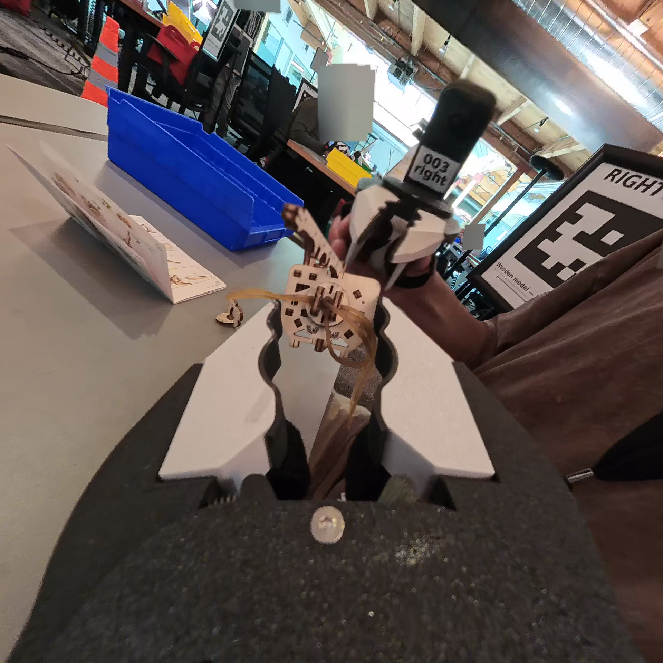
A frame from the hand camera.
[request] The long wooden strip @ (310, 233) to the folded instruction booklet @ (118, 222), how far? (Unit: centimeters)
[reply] 24.0
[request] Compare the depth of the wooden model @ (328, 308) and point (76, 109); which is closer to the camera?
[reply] wooden model @ (328, 308)
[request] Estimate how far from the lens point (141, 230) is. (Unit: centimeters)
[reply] 24.6
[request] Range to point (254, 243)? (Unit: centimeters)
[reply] 50.0
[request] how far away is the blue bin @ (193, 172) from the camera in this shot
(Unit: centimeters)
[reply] 43.3
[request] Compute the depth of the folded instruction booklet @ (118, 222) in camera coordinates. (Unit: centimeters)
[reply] 25.4
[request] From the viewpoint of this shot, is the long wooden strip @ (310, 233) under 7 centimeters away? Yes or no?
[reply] No
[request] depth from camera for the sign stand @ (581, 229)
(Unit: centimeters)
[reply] 48.4
